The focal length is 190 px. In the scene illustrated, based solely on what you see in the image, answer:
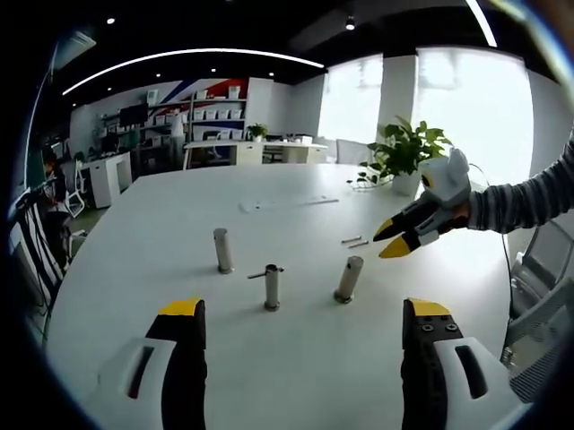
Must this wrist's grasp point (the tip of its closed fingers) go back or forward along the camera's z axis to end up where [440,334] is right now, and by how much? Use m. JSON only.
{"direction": "back", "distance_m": 0.059}

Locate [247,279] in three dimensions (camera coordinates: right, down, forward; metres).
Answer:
(-0.073, 0.084, 0.249)

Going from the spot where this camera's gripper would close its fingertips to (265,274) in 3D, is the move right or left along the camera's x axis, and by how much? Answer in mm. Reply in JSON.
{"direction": "left", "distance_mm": 37}

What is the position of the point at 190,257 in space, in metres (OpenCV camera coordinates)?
(-0.177, 0.062, 0.270)

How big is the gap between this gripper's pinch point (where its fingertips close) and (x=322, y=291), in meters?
0.136

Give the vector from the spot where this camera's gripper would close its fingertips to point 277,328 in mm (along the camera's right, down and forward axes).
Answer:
(-28, 62, 69)

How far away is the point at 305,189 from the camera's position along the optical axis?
2.166ft

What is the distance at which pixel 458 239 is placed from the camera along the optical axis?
0.420 m

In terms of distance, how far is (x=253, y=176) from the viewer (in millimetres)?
762

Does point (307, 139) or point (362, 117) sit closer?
point (362, 117)

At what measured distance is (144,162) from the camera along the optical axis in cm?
368.3

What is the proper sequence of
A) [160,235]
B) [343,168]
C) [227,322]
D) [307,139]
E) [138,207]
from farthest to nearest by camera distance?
1. [307,139]
2. [343,168]
3. [138,207]
4. [160,235]
5. [227,322]

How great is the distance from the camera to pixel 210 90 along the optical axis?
13.089 feet

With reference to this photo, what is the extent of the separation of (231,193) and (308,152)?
114.67 inches

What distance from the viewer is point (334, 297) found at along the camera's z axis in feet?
0.767

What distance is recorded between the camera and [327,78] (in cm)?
358.5

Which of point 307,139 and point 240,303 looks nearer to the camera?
point 240,303

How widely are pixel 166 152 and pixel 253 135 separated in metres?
2.797

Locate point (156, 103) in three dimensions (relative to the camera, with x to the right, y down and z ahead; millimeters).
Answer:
(-3942, -3203, 3372)

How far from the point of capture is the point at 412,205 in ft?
0.924

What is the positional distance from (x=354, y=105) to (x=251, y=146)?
2145 millimetres

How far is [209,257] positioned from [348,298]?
8.66 inches

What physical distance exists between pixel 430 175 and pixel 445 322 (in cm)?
21.5

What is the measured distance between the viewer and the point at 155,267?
0.757 feet

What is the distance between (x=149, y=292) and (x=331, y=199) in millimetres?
536

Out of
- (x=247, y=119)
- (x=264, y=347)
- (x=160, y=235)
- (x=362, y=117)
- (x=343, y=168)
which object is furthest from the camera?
(x=247, y=119)
